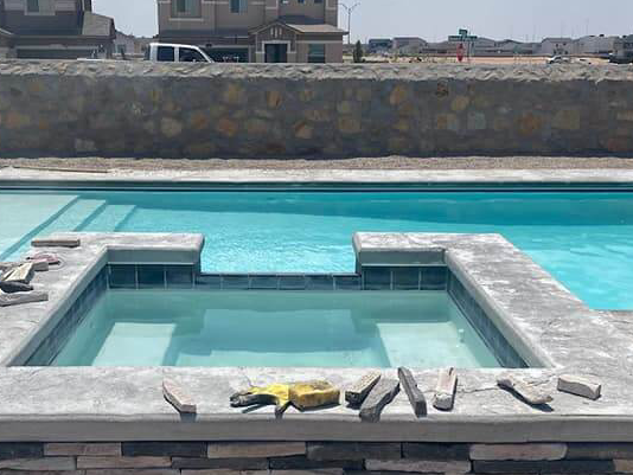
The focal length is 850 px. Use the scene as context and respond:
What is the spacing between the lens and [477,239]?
23.3ft

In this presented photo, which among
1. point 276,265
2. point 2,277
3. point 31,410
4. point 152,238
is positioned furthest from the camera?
point 276,265

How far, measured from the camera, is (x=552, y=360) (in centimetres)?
425

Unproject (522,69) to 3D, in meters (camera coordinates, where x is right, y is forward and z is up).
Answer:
(3.50, 14.98, 2.86)

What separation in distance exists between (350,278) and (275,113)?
7.62 meters

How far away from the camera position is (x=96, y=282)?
6.38 metres

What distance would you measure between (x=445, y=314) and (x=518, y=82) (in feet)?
28.7

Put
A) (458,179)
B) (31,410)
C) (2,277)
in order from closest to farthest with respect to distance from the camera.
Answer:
(31,410)
(2,277)
(458,179)

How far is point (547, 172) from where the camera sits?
12943 mm

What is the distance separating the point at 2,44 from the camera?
42102 mm

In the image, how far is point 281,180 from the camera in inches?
475

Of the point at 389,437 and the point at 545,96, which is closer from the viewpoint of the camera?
the point at 389,437

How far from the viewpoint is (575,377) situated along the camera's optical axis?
12.5ft

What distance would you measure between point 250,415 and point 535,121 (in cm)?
1210

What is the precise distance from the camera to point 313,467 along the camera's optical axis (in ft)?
11.5

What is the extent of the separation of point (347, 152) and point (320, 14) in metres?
33.8

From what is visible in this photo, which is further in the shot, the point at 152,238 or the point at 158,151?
the point at 158,151

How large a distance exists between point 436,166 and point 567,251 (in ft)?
11.9

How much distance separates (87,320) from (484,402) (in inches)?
131

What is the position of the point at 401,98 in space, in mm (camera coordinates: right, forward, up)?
(1391, 14343, 2284)

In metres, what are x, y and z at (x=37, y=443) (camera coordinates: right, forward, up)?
(-1.16, 3.42, -0.86)

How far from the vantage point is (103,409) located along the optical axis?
3.49m

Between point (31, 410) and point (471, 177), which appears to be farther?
point (471, 177)
